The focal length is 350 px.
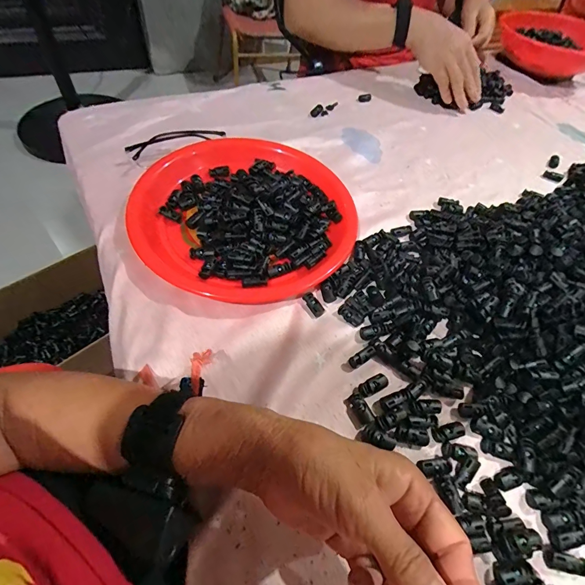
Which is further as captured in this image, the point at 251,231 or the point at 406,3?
the point at 406,3

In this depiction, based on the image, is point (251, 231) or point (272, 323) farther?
point (251, 231)

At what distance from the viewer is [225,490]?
0.253 m

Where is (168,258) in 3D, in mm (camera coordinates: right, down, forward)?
(-136, -38, 385)

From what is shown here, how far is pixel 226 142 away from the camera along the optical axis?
48.3 centimetres

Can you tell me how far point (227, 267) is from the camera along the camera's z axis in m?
0.378

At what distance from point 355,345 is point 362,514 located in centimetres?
18.9

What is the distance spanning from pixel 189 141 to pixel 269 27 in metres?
1.292

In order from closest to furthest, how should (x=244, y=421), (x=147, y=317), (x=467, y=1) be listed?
(x=244, y=421)
(x=147, y=317)
(x=467, y=1)

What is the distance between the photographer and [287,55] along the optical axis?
1656 millimetres

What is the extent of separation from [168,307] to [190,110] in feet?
1.239

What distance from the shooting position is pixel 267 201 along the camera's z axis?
40.9 cm

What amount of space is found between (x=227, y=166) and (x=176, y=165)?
0.217ft

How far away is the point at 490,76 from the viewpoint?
689 mm

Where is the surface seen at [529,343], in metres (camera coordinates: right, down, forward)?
(0.223, 0.048, 0.330)

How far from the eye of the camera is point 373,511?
6.99 inches

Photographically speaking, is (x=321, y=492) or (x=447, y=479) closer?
(x=321, y=492)

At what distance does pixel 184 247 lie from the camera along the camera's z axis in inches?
15.38

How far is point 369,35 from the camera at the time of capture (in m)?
0.642

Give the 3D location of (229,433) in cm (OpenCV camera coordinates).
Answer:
(-3.9, 8.9, 22.1)

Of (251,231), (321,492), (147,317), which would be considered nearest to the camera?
(321,492)

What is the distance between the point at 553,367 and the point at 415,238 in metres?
0.200

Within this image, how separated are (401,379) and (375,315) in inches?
2.71
